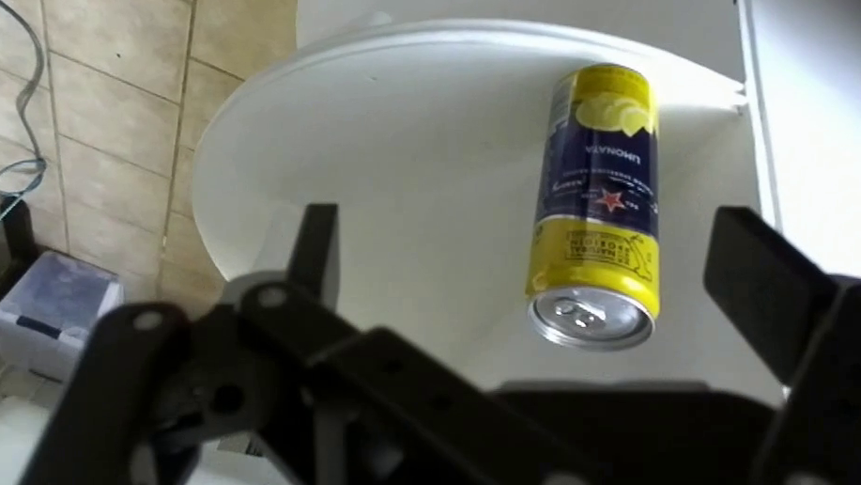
Any idea how wide the can is?
0.054 metres
Find the distance between the curved shelf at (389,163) and the camera.
0.487 metres
Tell me how far it is between the can at (597,201) and the curved shelf.
0.202 metres
